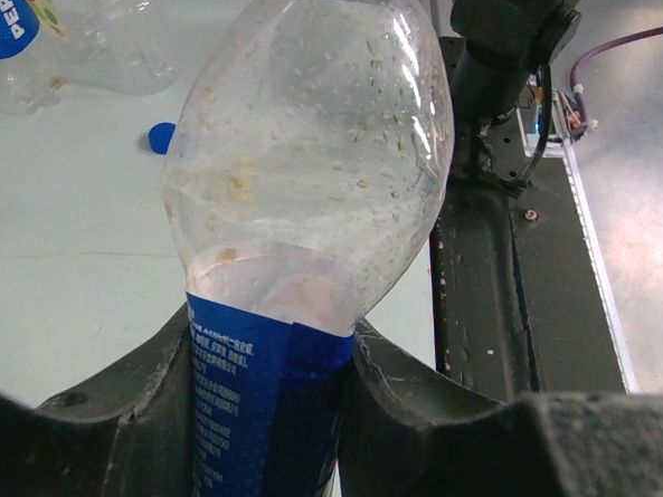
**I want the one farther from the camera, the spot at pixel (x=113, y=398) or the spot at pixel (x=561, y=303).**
The spot at pixel (x=561, y=303).

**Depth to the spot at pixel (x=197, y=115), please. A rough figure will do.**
10 cm.

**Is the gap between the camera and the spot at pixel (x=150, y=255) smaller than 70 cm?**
Yes.

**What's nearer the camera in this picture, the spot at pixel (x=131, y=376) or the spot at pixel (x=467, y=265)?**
The spot at pixel (x=131, y=376).

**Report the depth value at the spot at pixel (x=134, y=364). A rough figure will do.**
9 cm.

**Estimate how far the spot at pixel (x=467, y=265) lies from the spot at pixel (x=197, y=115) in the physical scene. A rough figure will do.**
32 cm.

